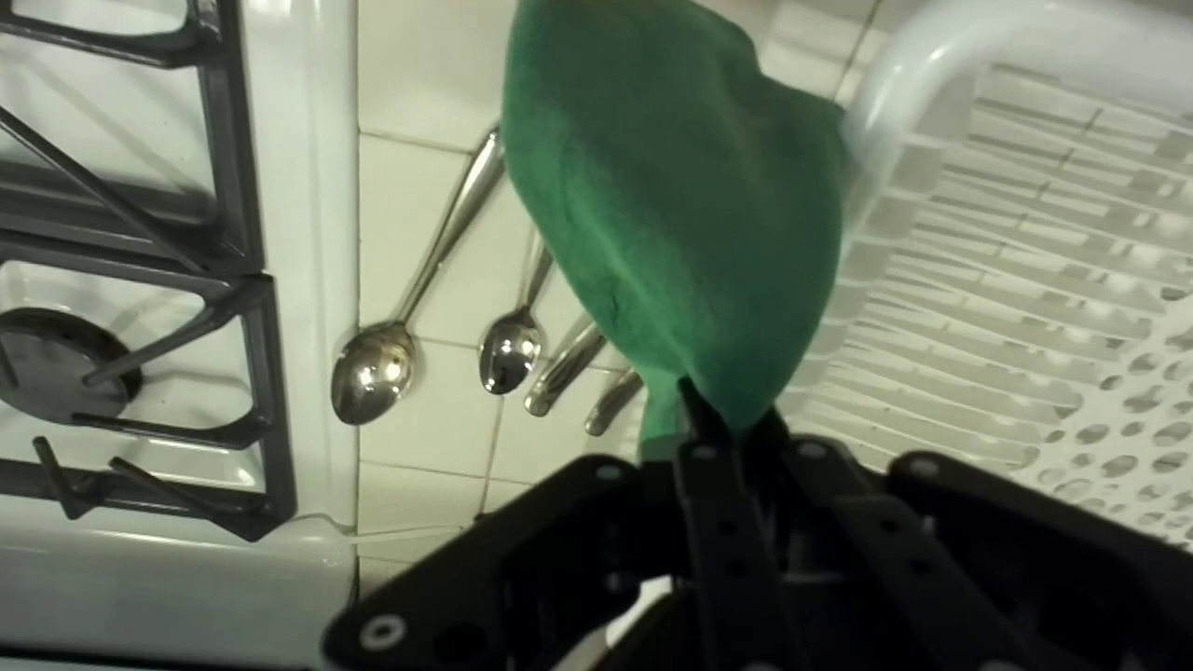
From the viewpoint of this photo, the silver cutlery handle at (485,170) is 30 cm away.
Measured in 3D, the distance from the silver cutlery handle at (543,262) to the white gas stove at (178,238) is 17 cm.
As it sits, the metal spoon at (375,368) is 3 cm tall.
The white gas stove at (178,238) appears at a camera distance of 32 cm.
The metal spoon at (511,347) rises 2 cm from the counter.
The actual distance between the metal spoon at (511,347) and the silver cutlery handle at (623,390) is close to 8 cm.
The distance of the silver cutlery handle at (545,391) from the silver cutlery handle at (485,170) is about 14 cm.
